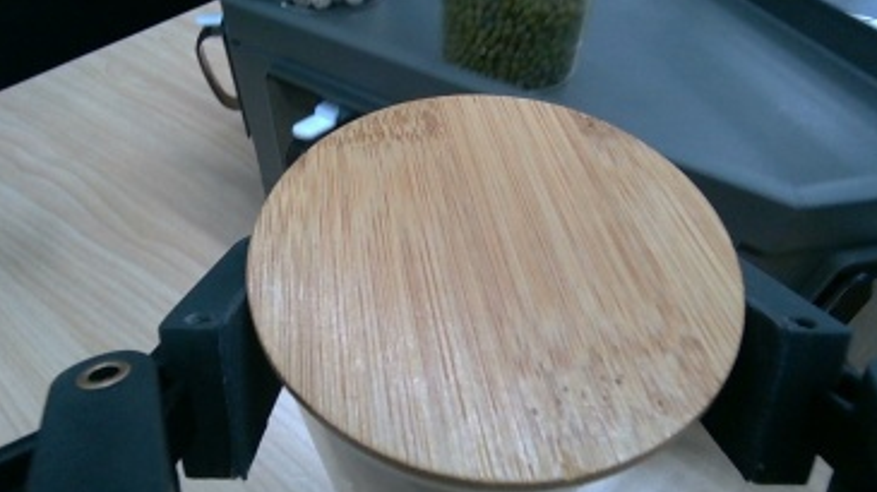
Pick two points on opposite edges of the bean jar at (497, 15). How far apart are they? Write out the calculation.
Real size ≈ 5.7 cm
Endpoints: (443, 15), (582, 15)
Apparent size = 582 - 443 = 139 px
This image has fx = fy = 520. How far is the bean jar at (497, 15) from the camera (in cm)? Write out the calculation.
Depth = focal length · real size / apparent size = 520 · 5.7 / 139 = 21.3 cm
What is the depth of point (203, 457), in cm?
6.9
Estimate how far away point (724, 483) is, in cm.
23.9
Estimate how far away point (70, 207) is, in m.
0.360
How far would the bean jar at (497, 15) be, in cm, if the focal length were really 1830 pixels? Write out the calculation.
Depth = focal length · real size / apparent size = 1830 · 5.7 / 139 = 75.0 cm
